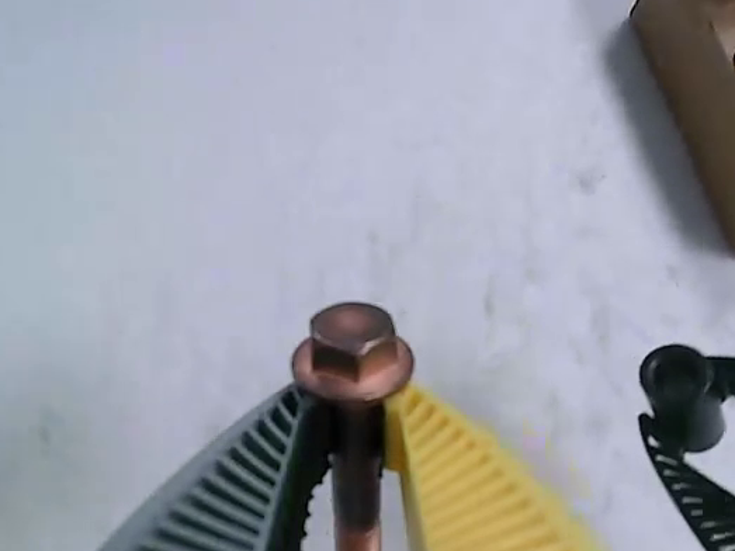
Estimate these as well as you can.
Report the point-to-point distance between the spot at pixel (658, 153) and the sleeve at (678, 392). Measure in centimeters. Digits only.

18.4

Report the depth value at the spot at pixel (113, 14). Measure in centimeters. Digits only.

30.8

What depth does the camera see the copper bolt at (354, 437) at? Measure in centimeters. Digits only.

11.5

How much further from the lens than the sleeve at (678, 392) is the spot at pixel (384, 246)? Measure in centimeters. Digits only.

12.5

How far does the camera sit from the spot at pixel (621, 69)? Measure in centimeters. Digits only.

32.1

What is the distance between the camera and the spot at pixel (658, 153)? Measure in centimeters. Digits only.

30.9

